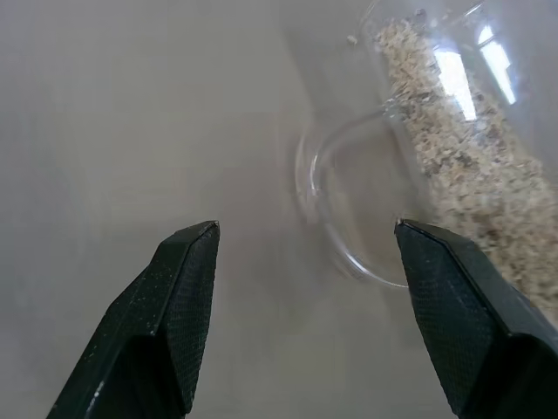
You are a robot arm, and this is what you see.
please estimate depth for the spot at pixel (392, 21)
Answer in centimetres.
15.3 cm
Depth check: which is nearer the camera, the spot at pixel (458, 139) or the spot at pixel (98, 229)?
The spot at pixel (98, 229)
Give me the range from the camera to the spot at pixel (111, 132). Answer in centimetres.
11.9 cm
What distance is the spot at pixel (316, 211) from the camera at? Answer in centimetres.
13.4 cm
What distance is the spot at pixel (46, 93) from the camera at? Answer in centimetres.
11.5 cm
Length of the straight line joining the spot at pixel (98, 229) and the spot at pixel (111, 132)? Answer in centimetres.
3.4 cm
